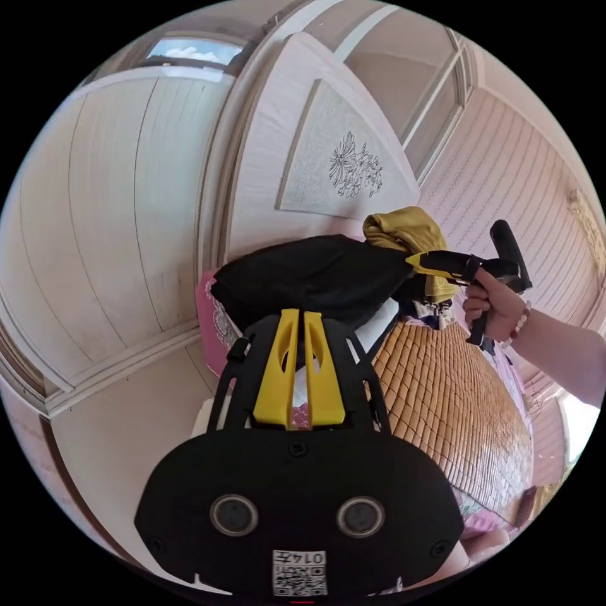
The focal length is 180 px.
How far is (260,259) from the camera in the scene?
32.8 centimetres

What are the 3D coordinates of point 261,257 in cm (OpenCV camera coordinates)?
(-8.6, -10.1, 33.1)

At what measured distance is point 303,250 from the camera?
36.8 cm

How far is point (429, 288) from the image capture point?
38.5cm

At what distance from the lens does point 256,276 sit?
30.1cm

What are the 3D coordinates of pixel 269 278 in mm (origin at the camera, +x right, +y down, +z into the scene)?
(-61, -53, 299)

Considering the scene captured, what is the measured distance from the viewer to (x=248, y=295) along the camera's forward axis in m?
0.286

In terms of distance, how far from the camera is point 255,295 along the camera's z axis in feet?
0.928

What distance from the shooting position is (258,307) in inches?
11.01

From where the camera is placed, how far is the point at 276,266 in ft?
1.053

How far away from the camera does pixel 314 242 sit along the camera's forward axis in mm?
400

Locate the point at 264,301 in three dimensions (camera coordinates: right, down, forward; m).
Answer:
(-0.064, -0.012, 0.275)
